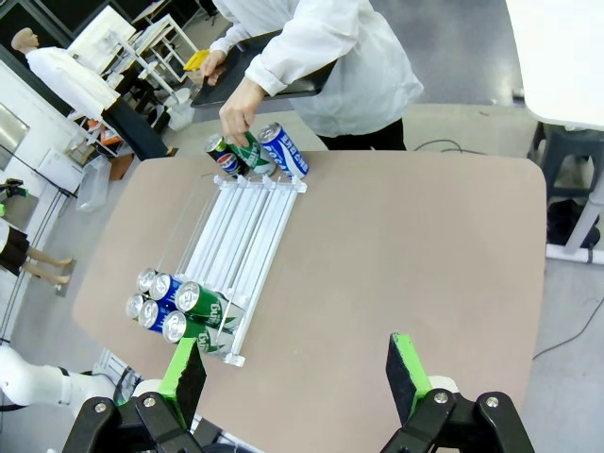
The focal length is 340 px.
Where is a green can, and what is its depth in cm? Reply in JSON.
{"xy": [204, 304], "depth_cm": 52.5}
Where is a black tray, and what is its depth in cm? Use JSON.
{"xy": [315, 84], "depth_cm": 62.2}
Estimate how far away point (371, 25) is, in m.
0.658
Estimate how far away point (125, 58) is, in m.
2.521
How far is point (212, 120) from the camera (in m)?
2.756
